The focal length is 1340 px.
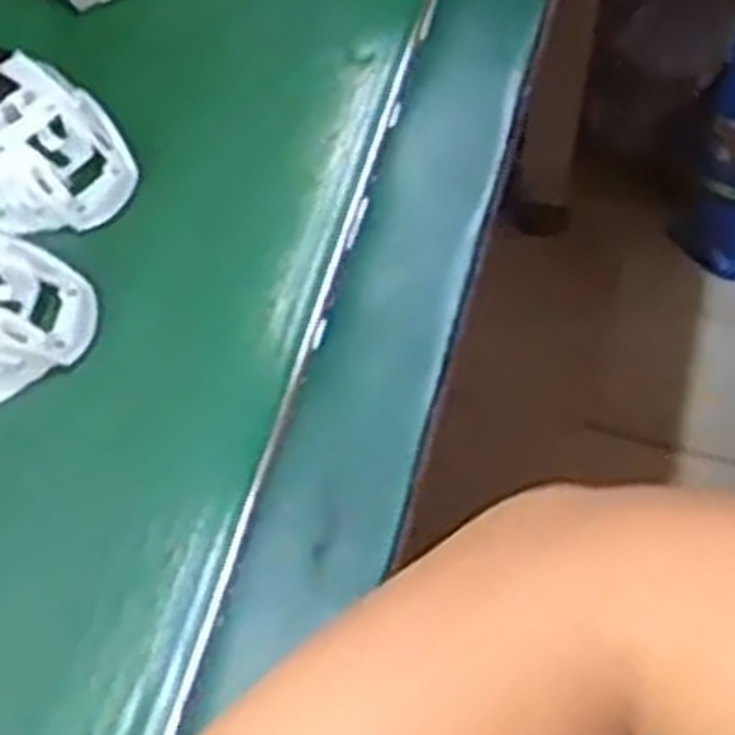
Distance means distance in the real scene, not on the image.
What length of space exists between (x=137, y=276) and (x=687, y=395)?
862 millimetres

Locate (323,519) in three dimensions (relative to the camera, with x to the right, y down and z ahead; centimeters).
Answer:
(-1.6, 5.4, 49.0)

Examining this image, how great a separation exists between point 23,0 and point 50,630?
0.972ft

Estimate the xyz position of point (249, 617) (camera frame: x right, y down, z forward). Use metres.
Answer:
(-0.041, 0.085, 0.472)

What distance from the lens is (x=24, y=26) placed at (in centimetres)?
60.0

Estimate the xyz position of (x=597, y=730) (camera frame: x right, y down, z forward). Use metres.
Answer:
(0.059, 0.093, 0.358)

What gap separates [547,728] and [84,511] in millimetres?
200

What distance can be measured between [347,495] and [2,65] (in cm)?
23.2

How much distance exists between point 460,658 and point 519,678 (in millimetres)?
17

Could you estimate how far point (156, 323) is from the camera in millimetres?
530

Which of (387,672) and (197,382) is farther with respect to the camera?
(197,382)

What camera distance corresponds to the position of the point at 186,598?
0.473 m

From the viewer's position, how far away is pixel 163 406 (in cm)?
50.7

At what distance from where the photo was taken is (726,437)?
128.0 cm

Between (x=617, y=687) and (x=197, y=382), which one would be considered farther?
(x=197, y=382)

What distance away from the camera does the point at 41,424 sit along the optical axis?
1.657 feet

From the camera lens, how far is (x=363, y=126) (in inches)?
22.52

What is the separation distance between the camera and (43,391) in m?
0.512

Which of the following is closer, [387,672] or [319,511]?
[387,672]

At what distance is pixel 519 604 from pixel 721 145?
1001 mm

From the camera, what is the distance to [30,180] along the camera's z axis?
538 millimetres
